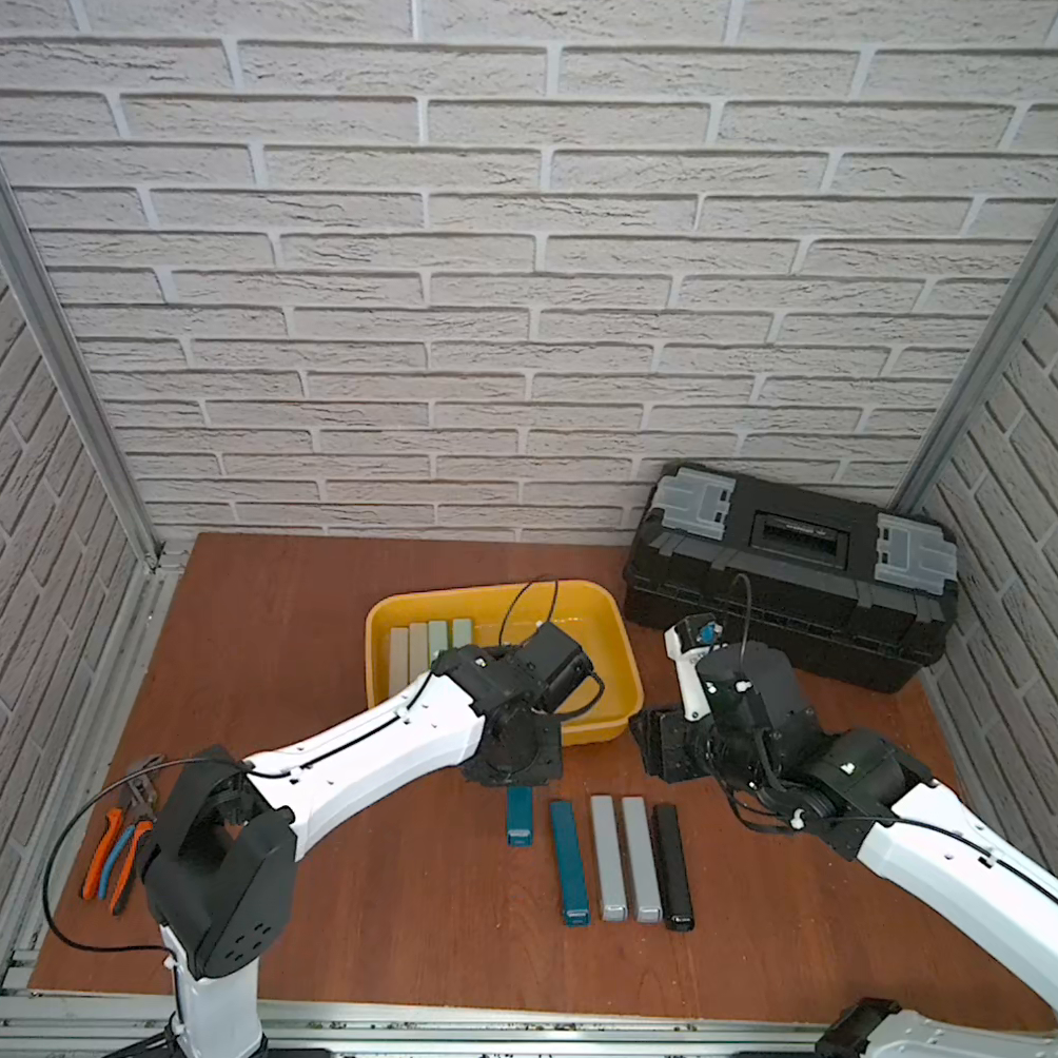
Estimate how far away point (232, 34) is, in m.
0.74
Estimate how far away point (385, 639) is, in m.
1.07
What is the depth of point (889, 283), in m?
0.94
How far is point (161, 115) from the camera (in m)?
0.79
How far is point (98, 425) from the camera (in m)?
1.06
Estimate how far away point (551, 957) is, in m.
0.84
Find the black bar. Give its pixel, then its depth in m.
(678, 908), 0.858 m
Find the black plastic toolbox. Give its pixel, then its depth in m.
(837, 588), 0.964 m
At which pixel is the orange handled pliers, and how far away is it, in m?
(115, 819), 0.919 m
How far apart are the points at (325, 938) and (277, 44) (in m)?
0.92
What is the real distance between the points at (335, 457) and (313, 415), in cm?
7.6
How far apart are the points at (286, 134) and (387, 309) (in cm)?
21.8
